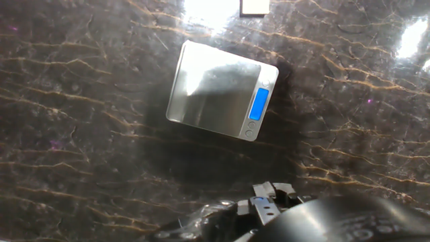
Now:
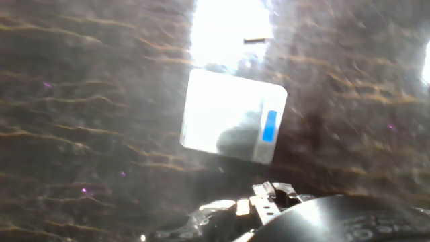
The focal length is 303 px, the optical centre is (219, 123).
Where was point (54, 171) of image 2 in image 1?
[26, 136]
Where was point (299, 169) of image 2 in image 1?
[282, 148]
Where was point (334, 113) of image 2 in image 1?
[322, 96]
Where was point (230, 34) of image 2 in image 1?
[226, 4]
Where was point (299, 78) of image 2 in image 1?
[292, 58]
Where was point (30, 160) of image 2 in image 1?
[0, 124]
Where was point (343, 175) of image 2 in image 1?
[323, 156]
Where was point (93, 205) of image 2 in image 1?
[70, 173]
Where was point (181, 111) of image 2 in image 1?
[167, 83]
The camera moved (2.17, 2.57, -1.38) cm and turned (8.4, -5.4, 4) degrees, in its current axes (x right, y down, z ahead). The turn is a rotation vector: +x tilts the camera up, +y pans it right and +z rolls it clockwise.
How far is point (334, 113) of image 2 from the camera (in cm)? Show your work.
Match in image 1: (322, 96)
Lens distortion: small
Corrected for the turn = (322, 96) rotated by (-8.4, 5.4, -4) degrees = (354, 132)
Parallax in x = 354 - 334 = 20 px
Pixels from centre = 354 - 219 = 135 px
Depth = (focal length * move right - pixels from centre * move ahead) / parallax = (303 * 2.17 - 135 * (-1.38)) / 20 = (657.51 - (-186.3)) / 20 = 843.81 / 20 = 42.2 cm
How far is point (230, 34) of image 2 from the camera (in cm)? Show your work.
Match in image 1: (226, 4)
Lens distortion: small
Corrected for the turn = (226, 4) rotated by (-8.4, 5.4, -4) degrees = (247, 51)
Parallax in x = 247 - 230 = 17 px
Pixels from centre = 247 - 219 = 28 px
Depth = (focal length * move right - pixels from centre * move ahead) / parallax = (303 * 2.17 - 28 * (-1.38)) / 17 = (657.51 - (-38.64)) / 17 = 696.15 / 17 = 40.9 cm
